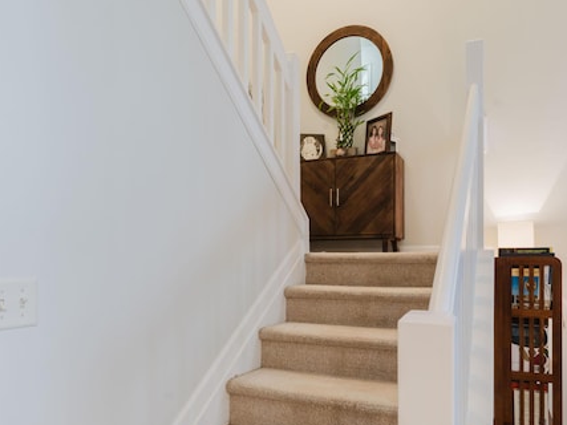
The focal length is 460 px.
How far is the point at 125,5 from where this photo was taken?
60.5 inches

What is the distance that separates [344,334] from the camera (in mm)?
1992

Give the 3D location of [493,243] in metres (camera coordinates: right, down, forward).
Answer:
(1.52, 0.23, 3.25)

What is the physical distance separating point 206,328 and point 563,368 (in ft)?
8.32

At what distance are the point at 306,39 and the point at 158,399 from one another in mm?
3258

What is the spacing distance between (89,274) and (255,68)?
140 centimetres

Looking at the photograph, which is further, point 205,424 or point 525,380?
point 525,380

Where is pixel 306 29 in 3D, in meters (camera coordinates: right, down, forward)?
(0.20, -1.57, 3.97)

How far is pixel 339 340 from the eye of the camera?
1.93 m

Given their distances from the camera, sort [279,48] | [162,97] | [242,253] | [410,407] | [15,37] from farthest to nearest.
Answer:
[279,48], [242,253], [162,97], [15,37], [410,407]

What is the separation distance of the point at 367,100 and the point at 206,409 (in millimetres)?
2690

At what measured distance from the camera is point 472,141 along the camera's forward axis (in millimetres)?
1632

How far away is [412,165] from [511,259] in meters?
1.11

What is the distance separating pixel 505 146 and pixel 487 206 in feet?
1.46

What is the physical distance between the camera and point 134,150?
1.55 meters

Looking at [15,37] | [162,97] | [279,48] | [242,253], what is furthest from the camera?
[279,48]

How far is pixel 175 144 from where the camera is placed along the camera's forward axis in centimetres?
172

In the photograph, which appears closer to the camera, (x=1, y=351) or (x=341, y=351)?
(x=1, y=351)

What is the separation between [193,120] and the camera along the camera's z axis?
1.82 m

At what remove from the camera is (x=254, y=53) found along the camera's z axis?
7.72 ft

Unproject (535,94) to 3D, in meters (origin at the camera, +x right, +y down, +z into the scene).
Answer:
(1.77, -0.82, 3.13)

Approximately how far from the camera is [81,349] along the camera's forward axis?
1.33 m

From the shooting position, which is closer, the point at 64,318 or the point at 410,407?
the point at 410,407
